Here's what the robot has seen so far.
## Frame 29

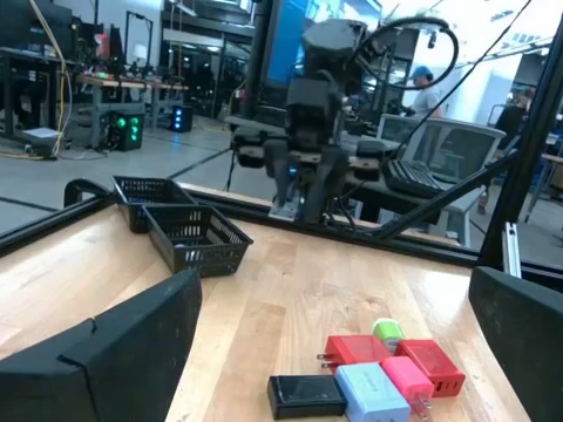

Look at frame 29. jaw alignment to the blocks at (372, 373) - right by 2 in / down by 8 in
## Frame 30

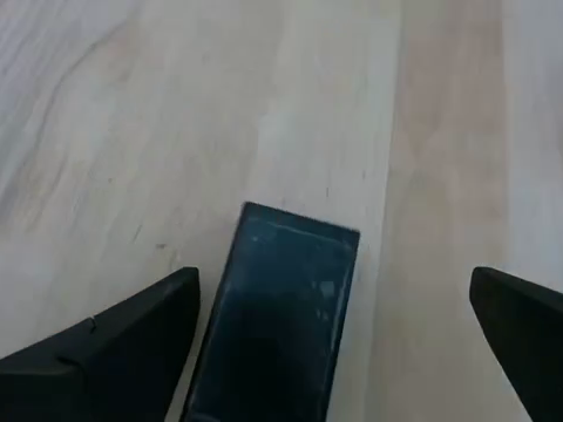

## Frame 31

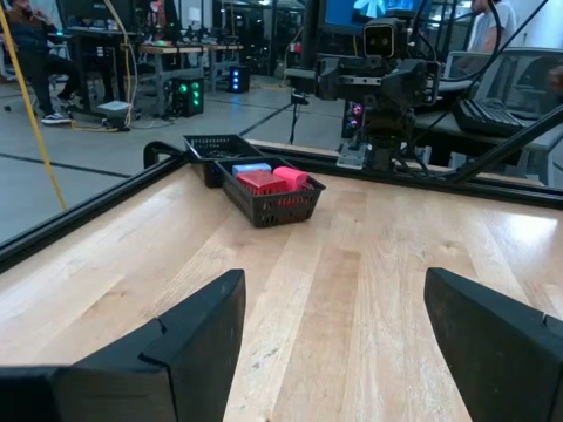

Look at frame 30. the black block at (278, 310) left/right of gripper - left
